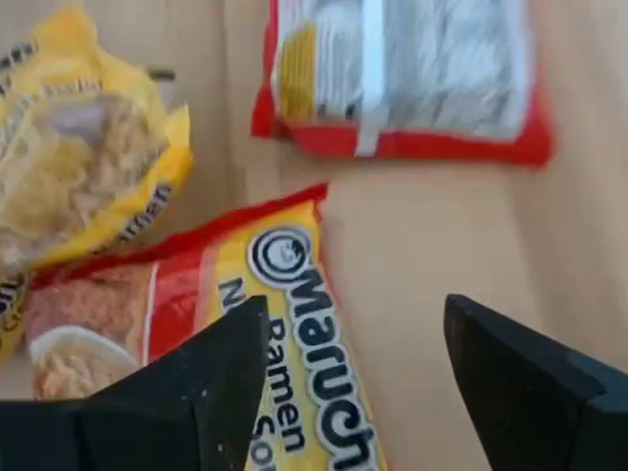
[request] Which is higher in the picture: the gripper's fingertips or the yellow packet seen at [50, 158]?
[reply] the yellow packet seen at [50, 158]
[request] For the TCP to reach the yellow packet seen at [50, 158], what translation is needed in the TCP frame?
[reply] 10.5 cm left, 3.0 cm up and 5.1 cm forward
